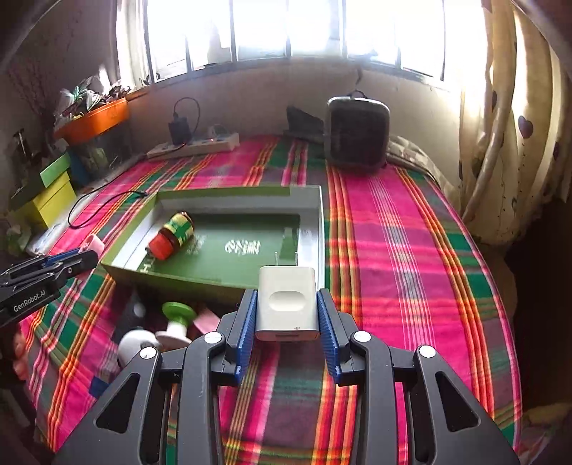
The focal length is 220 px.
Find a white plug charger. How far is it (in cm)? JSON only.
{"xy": [286, 313], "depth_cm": 10.8}
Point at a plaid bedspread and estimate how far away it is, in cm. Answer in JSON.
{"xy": [406, 268], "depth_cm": 21.1}
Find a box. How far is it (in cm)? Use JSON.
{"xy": [241, 225], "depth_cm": 26.9}
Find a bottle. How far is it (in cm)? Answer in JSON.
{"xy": [177, 230], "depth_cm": 22.9}
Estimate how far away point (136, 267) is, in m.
0.22
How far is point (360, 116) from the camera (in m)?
0.31
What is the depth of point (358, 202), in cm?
30.2
